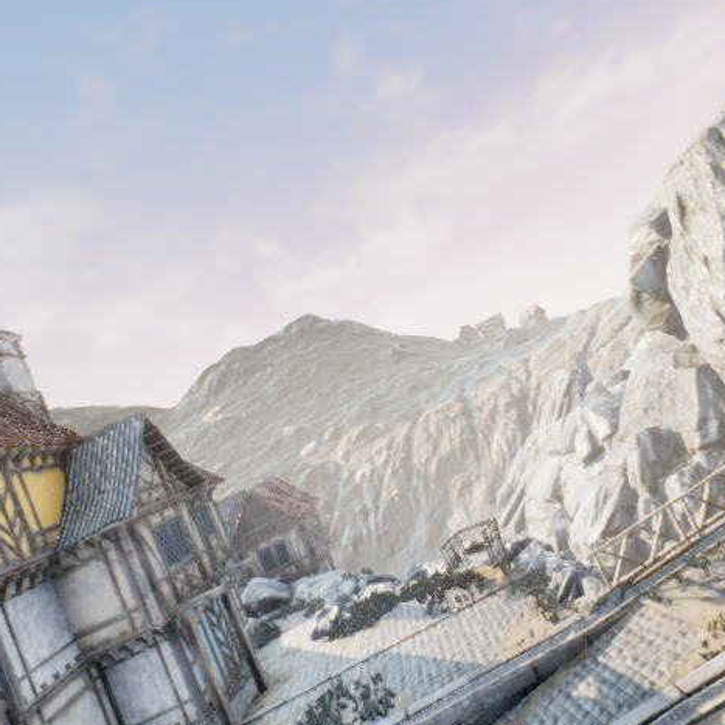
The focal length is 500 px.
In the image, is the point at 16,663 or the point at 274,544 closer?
the point at 16,663

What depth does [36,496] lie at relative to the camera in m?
14.7

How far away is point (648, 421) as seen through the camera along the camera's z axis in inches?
1285

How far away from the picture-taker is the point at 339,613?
1940 centimetres

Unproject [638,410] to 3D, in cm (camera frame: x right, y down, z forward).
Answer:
(2009, 351, 3393)

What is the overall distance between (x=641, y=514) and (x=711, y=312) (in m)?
13.2

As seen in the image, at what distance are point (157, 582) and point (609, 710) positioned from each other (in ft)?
39.0

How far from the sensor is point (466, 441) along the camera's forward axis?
2411 inches

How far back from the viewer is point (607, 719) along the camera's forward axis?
8.99 meters

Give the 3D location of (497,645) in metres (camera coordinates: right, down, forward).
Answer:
(3.55, 7.31, 12.53)

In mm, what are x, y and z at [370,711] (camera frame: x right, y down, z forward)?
(264, 8546, 12192)

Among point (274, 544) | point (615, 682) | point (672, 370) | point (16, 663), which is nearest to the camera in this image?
point (615, 682)

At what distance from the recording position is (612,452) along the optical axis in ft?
115

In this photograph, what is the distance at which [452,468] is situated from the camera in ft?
193

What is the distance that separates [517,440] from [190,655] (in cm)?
4612

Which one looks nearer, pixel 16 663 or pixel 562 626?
pixel 562 626

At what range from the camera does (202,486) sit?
61.9ft

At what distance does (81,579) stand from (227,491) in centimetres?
6708

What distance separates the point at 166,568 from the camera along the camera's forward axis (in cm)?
1552

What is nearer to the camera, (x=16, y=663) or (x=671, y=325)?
(x=16, y=663)

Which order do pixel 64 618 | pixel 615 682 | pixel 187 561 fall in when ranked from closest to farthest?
pixel 615 682
pixel 64 618
pixel 187 561

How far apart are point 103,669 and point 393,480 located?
4876cm

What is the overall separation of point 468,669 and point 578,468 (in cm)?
3076
